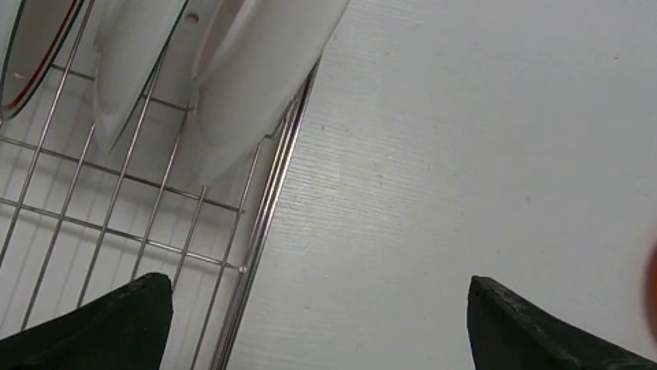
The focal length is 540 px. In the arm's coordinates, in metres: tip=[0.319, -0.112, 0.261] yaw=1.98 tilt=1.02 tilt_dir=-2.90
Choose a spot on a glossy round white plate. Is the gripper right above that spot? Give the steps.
Glossy round white plate: pixel (244, 95)
Spot straight below the gripper: (244, 286)
Error right in the image ≈ -0.017 m
Error up in the image ≈ 0.074 m
Image right, in the arm's axes = (cos(yaw), sin(yaw)) = (cos(1.98), sin(1.98)) = (-0.398, 0.917)
Image up, in the arm's axes = (-sin(yaw), cos(yaw)) = (-0.917, -0.398)
Move = error right * image right + error up * image up = -0.017 * (-0.398, 0.917) + 0.074 * (-0.917, -0.398) = (-0.061, -0.045) m
New position = tip + move = (0.319, -0.112) + (-0.061, -0.045) = (0.258, -0.157) m
Length of the move = sqrt((-0.061)^2 + (-0.045)^2) = 0.076 m
Lined up (within 0.02 m)? 0.076 >= 0.02, so no
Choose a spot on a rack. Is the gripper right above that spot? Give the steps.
Rack: pixel (34, 222)
Spot straight below the gripper: (244, 286)
Error right in the image ≈ -0.139 m
Error up in the image ≈ 0.042 m
Image right, in the arm's axes = (cos(yaw), sin(yaw)) = (cos(1.98), sin(1.98)) = (-0.398, 0.917)
Image up, in the arm's axes = (-sin(yaw), cos(yaw)) = (-0.917, -0.398)
Move = error right * image right + error up * image up = -0.139 * (-0.398, 0.917) + 0.042 * (-0.917, -0.398) = (0.017, -0.144) m
New position = tip + move = (0.319, -0.112) + (0.017, -0.144) = (0.336, -0.256) m
Length of the move = sqrt(0.017^2 + (-0.144)^2) = 0.145 m
Lined up (within 0.02 m)? 0.145 >= 0.02, so no
